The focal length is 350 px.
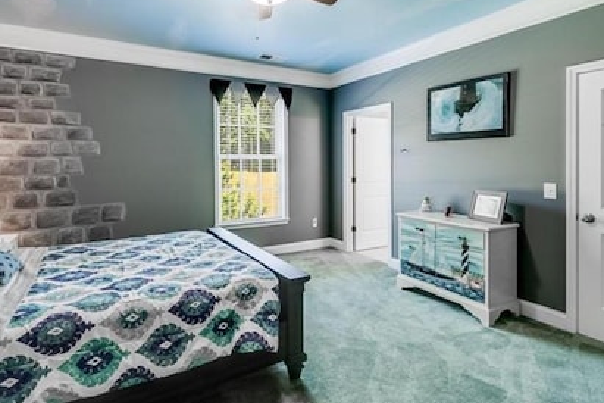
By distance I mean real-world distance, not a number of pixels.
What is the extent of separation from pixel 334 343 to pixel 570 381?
1400 millimetres

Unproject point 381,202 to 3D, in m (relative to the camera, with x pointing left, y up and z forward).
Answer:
(-1.16, 0.03, 5.64)

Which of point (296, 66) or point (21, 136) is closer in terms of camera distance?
point (21, 136)

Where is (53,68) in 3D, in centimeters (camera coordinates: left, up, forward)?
(257, 137, 320)

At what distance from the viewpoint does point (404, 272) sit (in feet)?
12.8

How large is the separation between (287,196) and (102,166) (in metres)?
2.46

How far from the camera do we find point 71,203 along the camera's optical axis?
11.4 feet

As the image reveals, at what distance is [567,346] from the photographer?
115 inches

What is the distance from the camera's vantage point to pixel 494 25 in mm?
3274

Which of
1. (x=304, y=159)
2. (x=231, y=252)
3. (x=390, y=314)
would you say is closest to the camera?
(x=231, y=252)

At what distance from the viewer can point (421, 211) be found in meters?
4.03

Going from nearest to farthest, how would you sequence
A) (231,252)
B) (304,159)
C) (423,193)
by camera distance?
(231,252), (423,193), (304,159)

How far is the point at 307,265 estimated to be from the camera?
15.2ft

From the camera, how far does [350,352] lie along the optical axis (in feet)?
8.72

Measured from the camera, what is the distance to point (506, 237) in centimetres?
327

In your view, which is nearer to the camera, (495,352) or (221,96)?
(495,352)

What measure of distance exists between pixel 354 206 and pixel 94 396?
4.12 meters

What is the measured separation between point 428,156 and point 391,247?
1.24m

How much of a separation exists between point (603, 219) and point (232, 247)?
9.01 ft

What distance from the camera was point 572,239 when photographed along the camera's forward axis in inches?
121

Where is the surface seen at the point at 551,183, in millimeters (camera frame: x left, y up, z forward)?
(-1986, 180, 3141)

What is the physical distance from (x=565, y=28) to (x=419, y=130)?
1.53 metres
